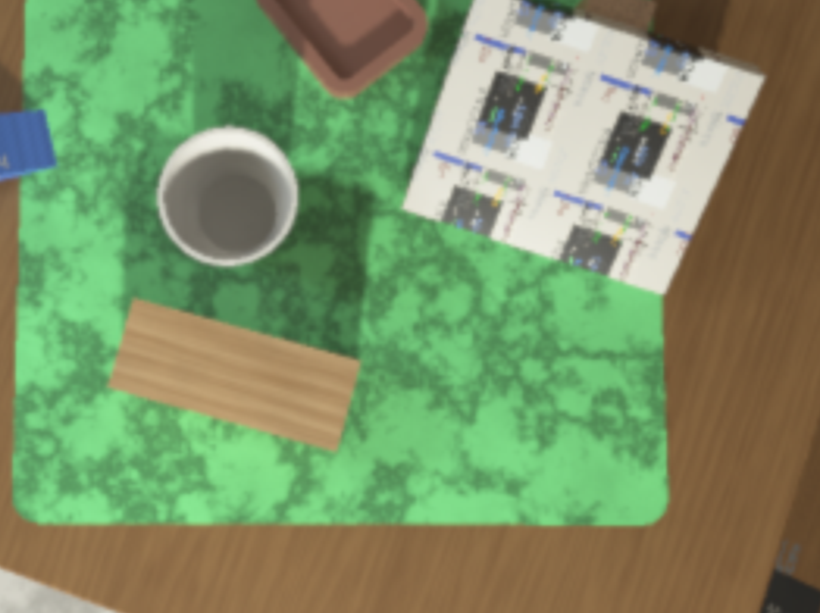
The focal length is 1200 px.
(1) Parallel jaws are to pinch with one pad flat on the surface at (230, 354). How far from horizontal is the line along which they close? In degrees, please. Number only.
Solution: 90
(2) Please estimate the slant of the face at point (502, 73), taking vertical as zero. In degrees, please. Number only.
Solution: 60
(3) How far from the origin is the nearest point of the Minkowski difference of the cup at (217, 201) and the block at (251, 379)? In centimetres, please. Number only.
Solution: 4
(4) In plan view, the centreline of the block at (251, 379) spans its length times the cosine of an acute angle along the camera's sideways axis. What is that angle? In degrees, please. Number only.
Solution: 15
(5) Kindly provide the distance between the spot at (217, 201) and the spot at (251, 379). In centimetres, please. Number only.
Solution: 13
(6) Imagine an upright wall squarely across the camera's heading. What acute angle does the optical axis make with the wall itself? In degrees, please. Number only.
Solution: 5
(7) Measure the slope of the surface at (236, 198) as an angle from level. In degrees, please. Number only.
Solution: 0
